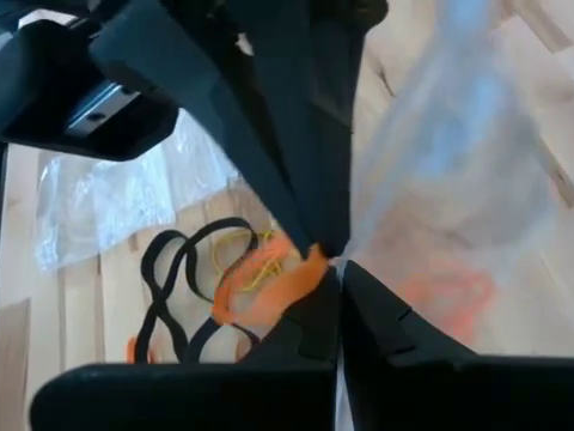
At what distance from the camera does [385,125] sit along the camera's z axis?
331mm

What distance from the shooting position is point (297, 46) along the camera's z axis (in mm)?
90

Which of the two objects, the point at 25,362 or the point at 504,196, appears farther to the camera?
the point at 25,362

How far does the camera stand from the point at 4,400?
36.5 cm

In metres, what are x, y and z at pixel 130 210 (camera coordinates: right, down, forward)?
(-0.157, -0.005, 0.394)

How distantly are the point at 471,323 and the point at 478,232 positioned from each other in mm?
64

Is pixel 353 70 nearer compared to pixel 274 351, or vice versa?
pixel 274 351

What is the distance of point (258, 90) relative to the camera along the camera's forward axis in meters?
0.105

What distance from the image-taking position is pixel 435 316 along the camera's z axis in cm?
26.3

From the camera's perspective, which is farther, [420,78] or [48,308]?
[48,308]

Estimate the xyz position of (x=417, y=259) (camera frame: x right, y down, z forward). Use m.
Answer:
(0.096, 0.032, 0.281)

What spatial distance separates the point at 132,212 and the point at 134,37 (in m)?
0.319

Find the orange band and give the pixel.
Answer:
(281, 278)

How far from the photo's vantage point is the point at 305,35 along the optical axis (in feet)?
0.291

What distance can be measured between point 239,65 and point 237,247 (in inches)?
9.59

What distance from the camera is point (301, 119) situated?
9.2cm

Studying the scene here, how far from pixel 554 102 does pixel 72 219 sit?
1.515 ft

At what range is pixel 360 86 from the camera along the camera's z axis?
0.355 metres
